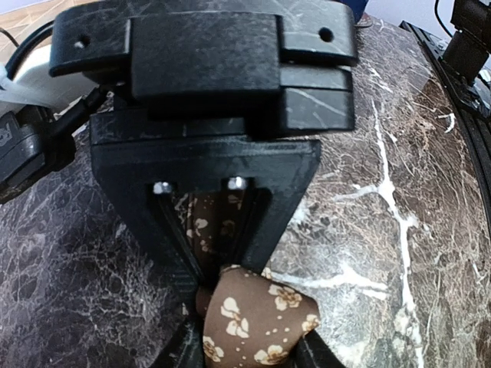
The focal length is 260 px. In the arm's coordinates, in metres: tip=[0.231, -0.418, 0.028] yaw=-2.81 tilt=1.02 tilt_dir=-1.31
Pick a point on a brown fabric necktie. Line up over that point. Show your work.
Brown fabric necktie: pixel (258, 317)
Going straight down, the gripper lands at: (245, 324)
Error right in the picture ~ 0.000 m
Error up in the picture ~ 0.001 m
Picture right, in the arm's axes = (cos(yaw), sin(yaw)) = (cos(-2.81), sin(-2.81)) = (-0.946, -0.326)
Picture up, in the arm's axes = (-sin(yaw), cos(yaw)) = (0.326, -0.946)
Move = error right * picture right + error up * picture up = 0.000 * (-0.946, -0.326) + 0.001 * (0.326, -0.946) = (0.000, -0.001) m
New position = tip + move = (0.231, -0.418) + (0.000, -0.001) = (0.231, -0.419) m
Length of the move = sqrt(0.000**2 + (-0.001)**2) = 0.001 m
Lined up to begin with (within 0.02 m)? 0.001 < 0.02, so yes
